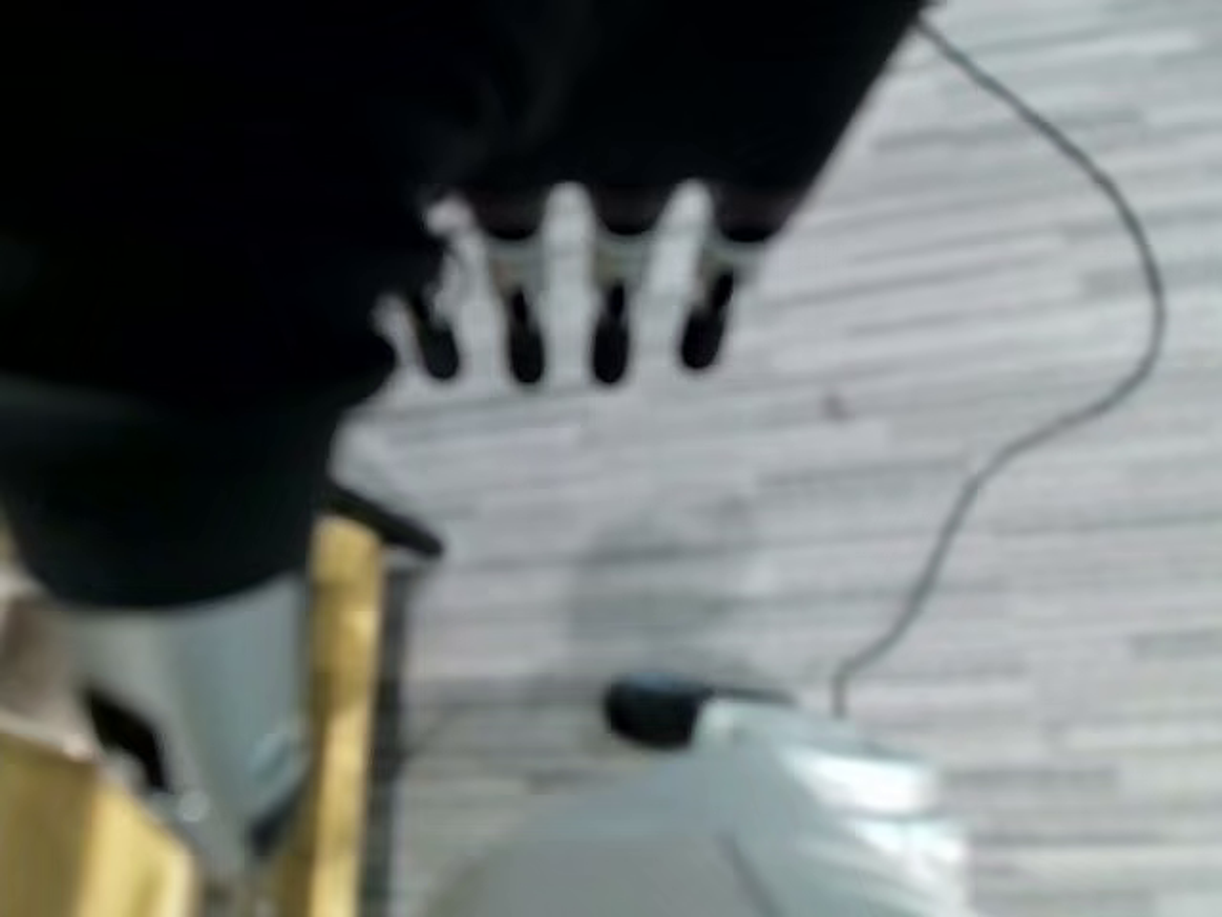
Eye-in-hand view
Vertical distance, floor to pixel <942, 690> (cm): 0.0
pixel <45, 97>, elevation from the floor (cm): 58.3
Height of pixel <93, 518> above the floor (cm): 56.0
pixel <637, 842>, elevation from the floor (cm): 38.3
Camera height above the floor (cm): 62.3
